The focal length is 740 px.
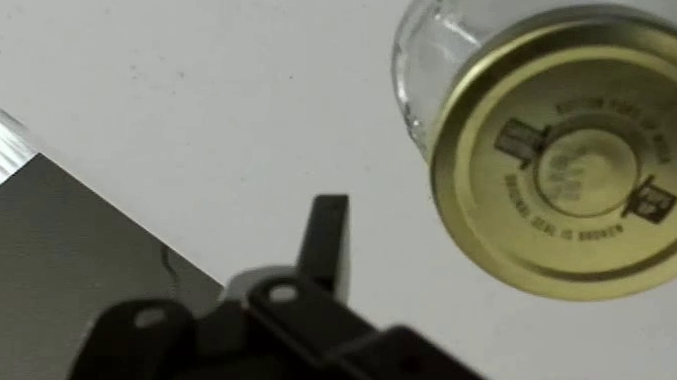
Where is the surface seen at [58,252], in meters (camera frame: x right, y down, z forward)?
(-0.318, 0.070, 0.899)

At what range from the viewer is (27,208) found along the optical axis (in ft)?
2.978

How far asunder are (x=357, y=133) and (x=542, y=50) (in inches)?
8.61

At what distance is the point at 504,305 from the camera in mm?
390

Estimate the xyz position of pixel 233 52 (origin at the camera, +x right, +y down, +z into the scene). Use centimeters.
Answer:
(-4.8, -6.4, 34.4)

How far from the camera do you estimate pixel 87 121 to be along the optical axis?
0.376 metres

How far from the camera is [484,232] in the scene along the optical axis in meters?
0.156

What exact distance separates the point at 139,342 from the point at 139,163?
0.289 meters

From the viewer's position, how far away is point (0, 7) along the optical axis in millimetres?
354

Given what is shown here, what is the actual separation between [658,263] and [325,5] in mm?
211

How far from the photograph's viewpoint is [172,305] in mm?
115

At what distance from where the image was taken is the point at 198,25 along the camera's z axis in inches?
13.42

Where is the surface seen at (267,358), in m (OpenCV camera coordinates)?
(-0.010, 0.025, 0.113)

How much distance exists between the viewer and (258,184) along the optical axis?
1.238 ft

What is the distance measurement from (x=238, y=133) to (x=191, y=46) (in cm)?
4.7

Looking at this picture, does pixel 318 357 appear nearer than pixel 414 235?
Yes

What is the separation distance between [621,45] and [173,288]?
86.2 centimetres

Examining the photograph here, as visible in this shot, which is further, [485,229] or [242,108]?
[242,108]

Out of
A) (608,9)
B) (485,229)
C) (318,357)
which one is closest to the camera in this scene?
(318,357)

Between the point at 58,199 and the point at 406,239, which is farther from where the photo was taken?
the point at 58,199

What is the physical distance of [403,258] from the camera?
1.263ft

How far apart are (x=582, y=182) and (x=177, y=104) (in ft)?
0.830

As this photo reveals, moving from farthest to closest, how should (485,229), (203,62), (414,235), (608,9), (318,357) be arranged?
(414,235) → (203,62) → (485,229) → (608,9) → (318,357)
